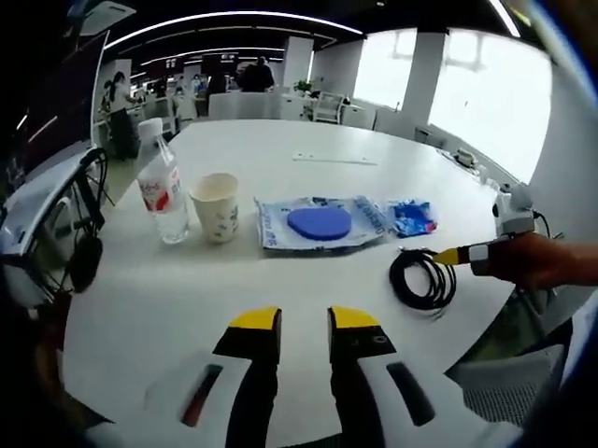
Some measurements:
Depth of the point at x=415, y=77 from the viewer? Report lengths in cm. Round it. Roughly 217cm.
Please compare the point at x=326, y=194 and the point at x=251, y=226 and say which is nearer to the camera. The point at x=251, y=226.
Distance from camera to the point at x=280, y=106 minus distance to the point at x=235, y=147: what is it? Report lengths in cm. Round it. Roughly 47cm.
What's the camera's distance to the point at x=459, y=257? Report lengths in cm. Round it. Roughly 22cm.
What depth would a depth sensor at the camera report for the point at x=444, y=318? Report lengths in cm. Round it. Roughly 20cm.
